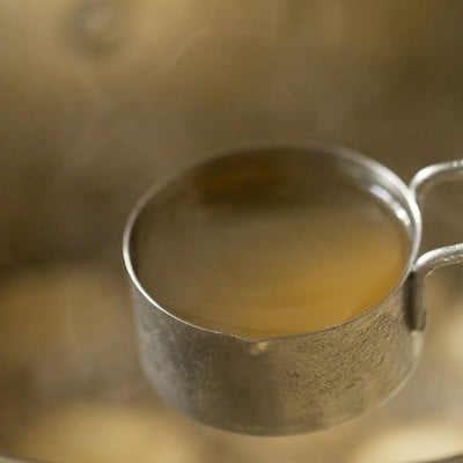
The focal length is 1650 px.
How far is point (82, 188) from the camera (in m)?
0.461
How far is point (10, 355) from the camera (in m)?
0.433
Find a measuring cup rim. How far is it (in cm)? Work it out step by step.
Pixel: (267, 147)
Edges: (122, 242), (418, 207)
Apparent span = √((418 - 122)² + (242 - 207)²) = 298 px
True span ≈ 7.0 cm
Depth = focal length × true span / apparent span = 1650 × 7.0 / 298 = 38.8 cm
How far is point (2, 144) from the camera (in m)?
0.464
